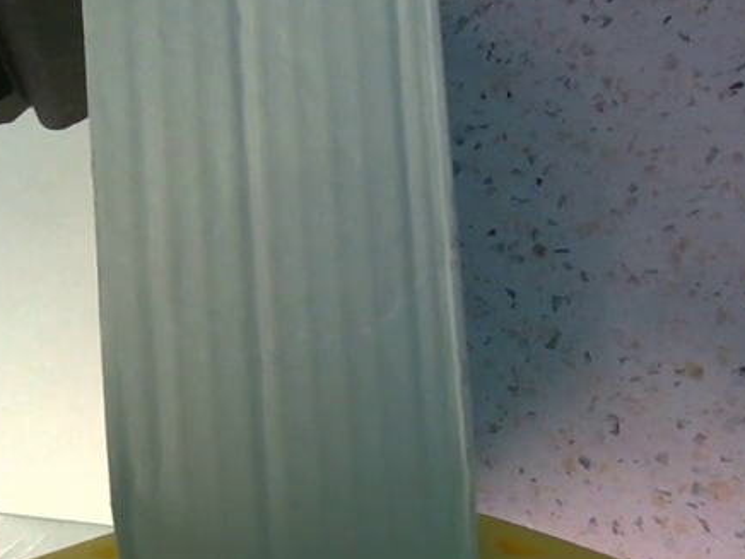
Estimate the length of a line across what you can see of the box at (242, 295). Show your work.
Actual size ≈ 3.6 cm
Opposite edges: (101, 303), (458, 283)
Size in the image = √((458 − 101)² + (303 − 283)²) = 358 px
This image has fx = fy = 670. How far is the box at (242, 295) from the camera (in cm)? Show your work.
Distance = focal length × actual size / size in the image = 670 × 3.6 / 358 = 6.7 cm
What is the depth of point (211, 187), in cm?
6.8
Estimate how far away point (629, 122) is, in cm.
14.6
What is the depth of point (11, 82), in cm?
12.0
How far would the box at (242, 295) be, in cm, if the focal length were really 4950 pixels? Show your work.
Distance = focal length × actual size / size in the image = 4950 × 3.6 / 358 = 49.8 cm
